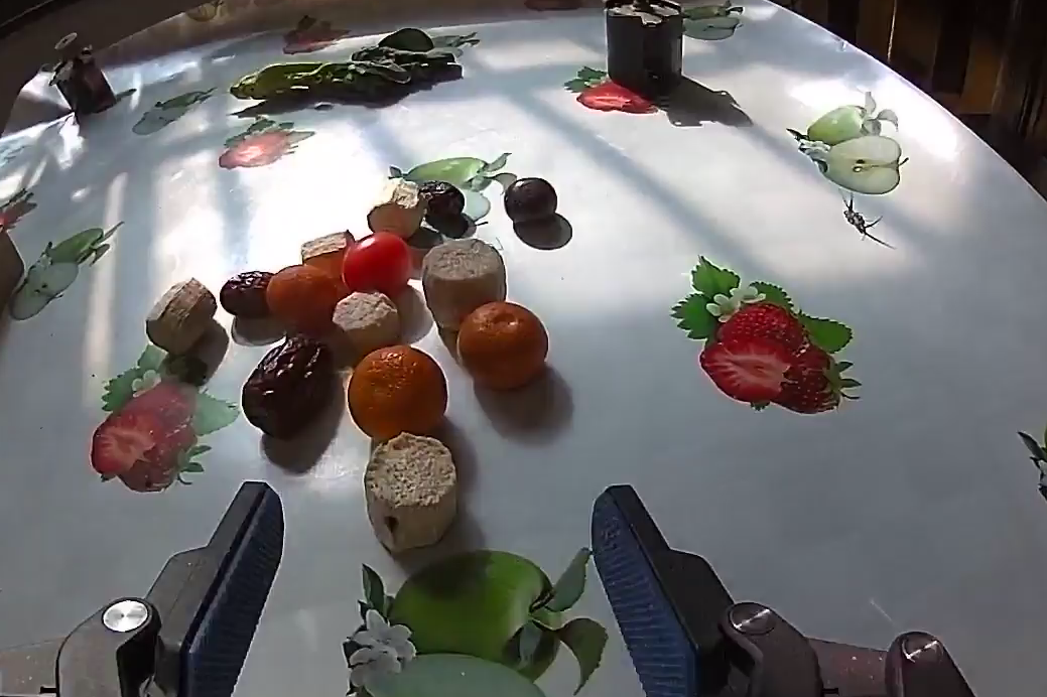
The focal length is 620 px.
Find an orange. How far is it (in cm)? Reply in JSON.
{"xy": [395, 389], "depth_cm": 20.9}
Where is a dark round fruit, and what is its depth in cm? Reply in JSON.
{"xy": [530, 197], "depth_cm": 29.7}
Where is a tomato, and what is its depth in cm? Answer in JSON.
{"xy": [379, 261], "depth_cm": 26.8}
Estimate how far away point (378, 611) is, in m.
0.179
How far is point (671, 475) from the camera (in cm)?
19.6
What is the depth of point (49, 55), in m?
1.179
